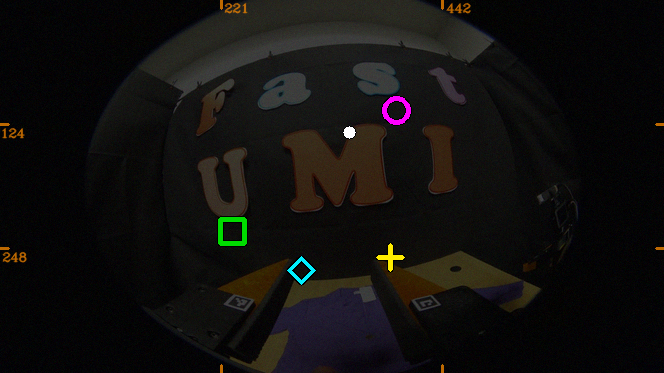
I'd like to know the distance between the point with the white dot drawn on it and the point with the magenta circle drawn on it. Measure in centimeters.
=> As the crow flies, the point with the white dot drawn on it to the point with the magenta circle drawn on it is 22.1 cm.
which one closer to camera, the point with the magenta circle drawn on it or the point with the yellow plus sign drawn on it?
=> The point with the magenta circle drawn on it and the point with the yellow plus sign drawn on it differ in depth, and the closer of them is the point with the magenta circle drawn on it.
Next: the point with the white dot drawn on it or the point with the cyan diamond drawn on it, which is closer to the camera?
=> Looking at the point with the white dot drawn on it and the point with the cyan diamond drawn on it, the camera sits closer to the point with the white dot drawn on it.
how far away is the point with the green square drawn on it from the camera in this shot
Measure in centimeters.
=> From where the picture was taken, the point with the green square drawn on it is about 64.8 cm away.
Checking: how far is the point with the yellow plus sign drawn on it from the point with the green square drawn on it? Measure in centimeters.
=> The actual distance between the point with the yellow plus sign drawn on it and the point with the green square drawn on it is close to 73.4 cm.
